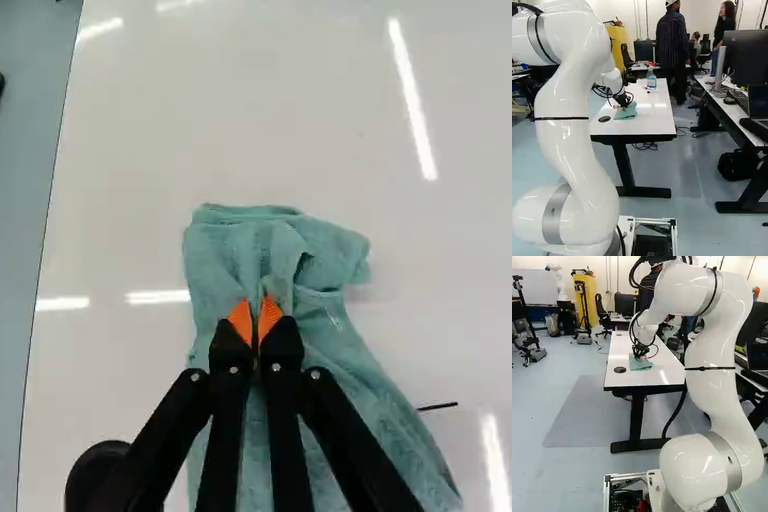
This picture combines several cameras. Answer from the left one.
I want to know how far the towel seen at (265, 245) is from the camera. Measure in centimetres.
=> Roughly 19.4 centimetres
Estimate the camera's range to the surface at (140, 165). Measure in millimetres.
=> Roughly 255 millimetres
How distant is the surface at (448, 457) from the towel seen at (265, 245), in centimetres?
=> Roughly 18.2 centimetres
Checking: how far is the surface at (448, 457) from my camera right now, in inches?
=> Roughly 6.0 inches
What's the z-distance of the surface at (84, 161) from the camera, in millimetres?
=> Roughly 265 millimetres
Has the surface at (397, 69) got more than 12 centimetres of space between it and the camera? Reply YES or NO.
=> YES
